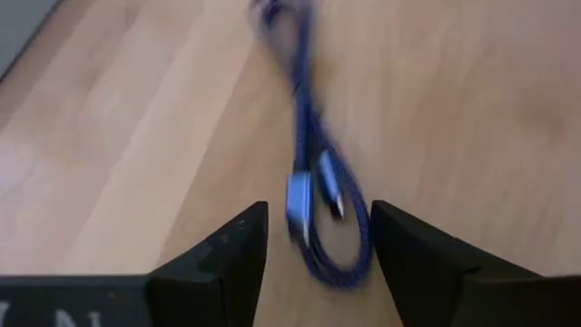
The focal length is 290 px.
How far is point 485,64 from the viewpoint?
0.133m

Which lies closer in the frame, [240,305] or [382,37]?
[240,305]

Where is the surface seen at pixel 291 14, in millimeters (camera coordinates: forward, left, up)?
(172, 1, 89)

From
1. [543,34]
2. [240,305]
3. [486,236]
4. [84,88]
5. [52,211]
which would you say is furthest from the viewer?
[84,88]

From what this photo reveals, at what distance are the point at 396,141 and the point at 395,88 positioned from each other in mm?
28

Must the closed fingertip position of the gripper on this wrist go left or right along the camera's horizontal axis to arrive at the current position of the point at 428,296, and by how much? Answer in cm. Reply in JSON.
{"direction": "right", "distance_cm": 2.2}

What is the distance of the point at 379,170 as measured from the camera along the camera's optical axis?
12.5cm

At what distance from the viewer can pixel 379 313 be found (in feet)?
0.344

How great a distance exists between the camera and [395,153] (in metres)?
0.127

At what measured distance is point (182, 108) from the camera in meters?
0.165

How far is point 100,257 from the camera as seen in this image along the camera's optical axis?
0.140 metres

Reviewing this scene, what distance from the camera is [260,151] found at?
142mm

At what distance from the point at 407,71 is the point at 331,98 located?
0.125 ft

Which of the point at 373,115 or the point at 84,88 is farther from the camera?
the point at 84,88

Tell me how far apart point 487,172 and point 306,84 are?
3.44 inches

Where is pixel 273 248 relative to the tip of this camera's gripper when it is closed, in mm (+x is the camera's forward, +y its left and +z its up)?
(13, 18, -15)

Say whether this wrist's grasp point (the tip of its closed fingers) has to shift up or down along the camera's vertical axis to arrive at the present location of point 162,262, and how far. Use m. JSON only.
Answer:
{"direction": "down", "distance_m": 0.024}

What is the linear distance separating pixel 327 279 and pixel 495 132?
0.091 m

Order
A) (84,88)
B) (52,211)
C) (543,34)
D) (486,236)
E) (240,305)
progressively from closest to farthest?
(240,305) < (486,236) < (543,34) < (52,211) < (84,88)

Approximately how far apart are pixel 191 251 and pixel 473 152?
113mm

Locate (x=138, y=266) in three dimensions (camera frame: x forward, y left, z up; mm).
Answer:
(133, 71, -46)

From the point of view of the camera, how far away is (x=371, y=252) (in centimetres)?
11.2

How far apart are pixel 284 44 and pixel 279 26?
0.051 ft

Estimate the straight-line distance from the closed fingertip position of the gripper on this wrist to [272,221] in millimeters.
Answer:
26

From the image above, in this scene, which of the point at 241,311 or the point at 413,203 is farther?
the point at 413,203

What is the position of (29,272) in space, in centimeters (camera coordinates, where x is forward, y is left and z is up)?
(14.6, 13.2, -5.3)

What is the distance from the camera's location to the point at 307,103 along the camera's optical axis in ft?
0.461
